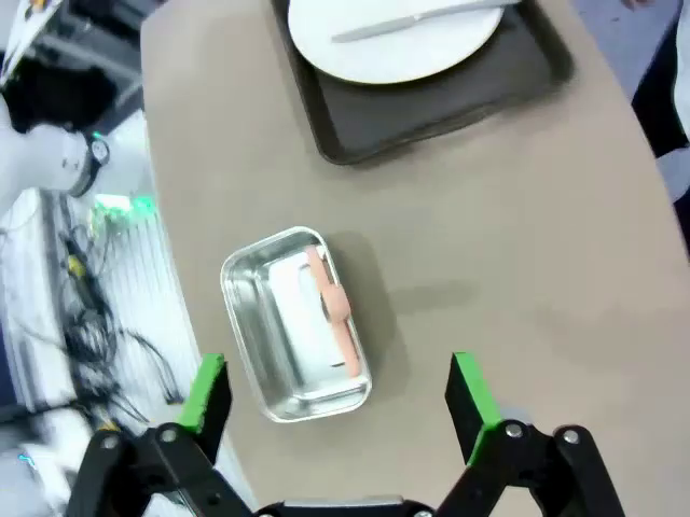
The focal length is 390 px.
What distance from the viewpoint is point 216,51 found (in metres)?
0.480

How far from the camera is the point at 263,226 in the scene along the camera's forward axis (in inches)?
17.85

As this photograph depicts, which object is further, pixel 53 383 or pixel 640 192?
pixel 53 383

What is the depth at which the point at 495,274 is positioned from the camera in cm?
36.7

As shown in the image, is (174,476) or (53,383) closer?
(174,476)

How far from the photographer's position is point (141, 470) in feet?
0.268

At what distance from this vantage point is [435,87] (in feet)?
1.251

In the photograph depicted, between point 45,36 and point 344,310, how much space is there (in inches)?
74.83

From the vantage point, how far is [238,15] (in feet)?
1.533

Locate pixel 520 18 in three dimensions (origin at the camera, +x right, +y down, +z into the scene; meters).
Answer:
(0.192, -0.273, 0.341)

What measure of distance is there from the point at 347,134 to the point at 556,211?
0.770ft

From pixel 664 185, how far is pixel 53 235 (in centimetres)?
122.3

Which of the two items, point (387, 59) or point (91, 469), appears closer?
point (91, 469)

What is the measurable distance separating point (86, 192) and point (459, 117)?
653 mm

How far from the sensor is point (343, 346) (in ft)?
1.187

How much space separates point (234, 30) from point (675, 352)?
0.678 metres

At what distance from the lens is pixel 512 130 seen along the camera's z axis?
14.12 inches

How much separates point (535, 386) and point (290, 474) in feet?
1.016

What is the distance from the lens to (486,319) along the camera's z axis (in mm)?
370

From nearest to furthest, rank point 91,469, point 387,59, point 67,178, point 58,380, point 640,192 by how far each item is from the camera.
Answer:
point 91,469, point 640,192, point 387,59, point 67,178, point 58,380

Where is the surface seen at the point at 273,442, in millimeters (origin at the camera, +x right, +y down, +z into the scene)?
(-91, 219, 450)

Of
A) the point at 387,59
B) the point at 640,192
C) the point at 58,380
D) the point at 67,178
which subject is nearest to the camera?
the point at 640,192

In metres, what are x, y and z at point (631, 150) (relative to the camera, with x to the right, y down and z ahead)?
(0.293, -0.120, 0.315)
